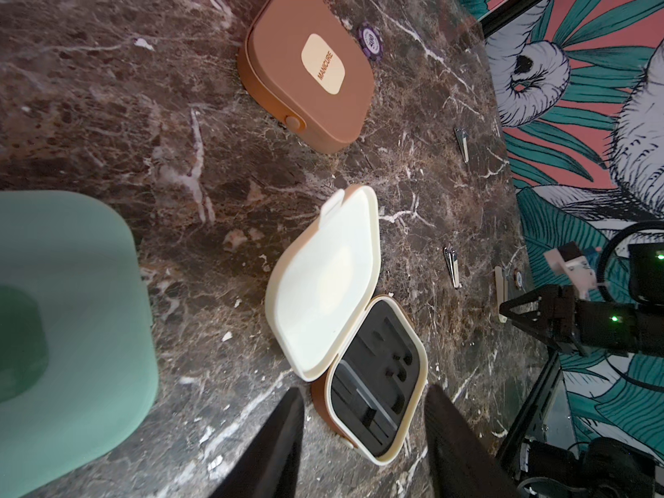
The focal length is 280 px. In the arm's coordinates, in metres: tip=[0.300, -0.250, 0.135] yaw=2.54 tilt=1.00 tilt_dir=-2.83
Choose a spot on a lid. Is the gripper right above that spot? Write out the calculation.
Lid: at (323, 279)
Going straight down, the gripper lands at: (232, 363)
Gap right in the image ≈ 0.029 m
Gap up in the image ≈ 0.048 m
Image right, in the arm's axes = (cos(yaw), sin(yaw)) = (cos(2.54), sin(2.54)) = (-0.824, 0.566)
Image up, in the arm's axes = (-sin(yaw), cos(yaw)) = (-0.566, -0.824)
Move = gap right * image right + gap up * image up = 0.029 * (-0.824, 0.566) + 0.048 * (-0.566, -0.824) = (-0.051, -0.023) m
Goal = tip + move = (0.300, -0.250) + (-0.051, -0.023) = (0.249, -0.273) m
Distance to move = sqrt((-0.051)^2 + (-0.023)^2) = 0.056 m
Lined up (within 0.02 m)? 0.056 >= 0.02, so no
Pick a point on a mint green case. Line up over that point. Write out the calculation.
Mint green case: at (63, 358)
Going straight down, the gripper lands at: (232, 363)
Gap right in the image ≈ -0.076 m
Gap up in the image ≈ 0.011 m
Image right, in the arm's axes = (cos(yaw), sin(yaw)) = (cos(2.54), sin(2.54)) = (-0.824, 0.566)
Image up, in the arm's axes = (-sin(yaw), cos(yaw)) = (-0.566, -0.824)
Move = gap right * image right + gap up * image up = -0.076 * (-0.824, 0.566) + 0.011 * (-0.566, -0.824) = (0.056, -0.052) m
Goal = tip + move = (0.300, -0.250) + (0.056, -0.052) = (0.356, -0.302) m
Distance to move = sqrt(0.056^2 + (-0.052)^2) = 0.076 m
Lined up already (within 0.02 m)? 0.076 >= 0.02, so no
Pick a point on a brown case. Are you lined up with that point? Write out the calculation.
Brown case: at (304, 69)
Going straight down, the gripper lands at: (232, 363)
Gap right in the image ≈ 0.019 m
Gap up in the image ≈ 0.202 m
Image right, in the arm's axes = (cos(yaw), sin(yaw)) = (cos(2.54), sin(2.54)) = (-0.824, 0.566)
Image up, in the arm's axes = (-sin(yaw), cos(yaw)) = (-0.566, -0.824)
Move = gap right * image right + gap up * image up = 0.019 * (-0.824, 0.566) + 0.202 * (-0.566, -0.824) = (-0.130, -0.156) m
Goal = tip + move = (0.300, -0.250) + (-0.130, -0.156) = (0.170, -0.406) m
Distance to move = sqrt((-0.130)^2 + (-0.156)^2) = 0.203 m
Lined up (within 0.02 m)? 0.203 >= 0.02, so no
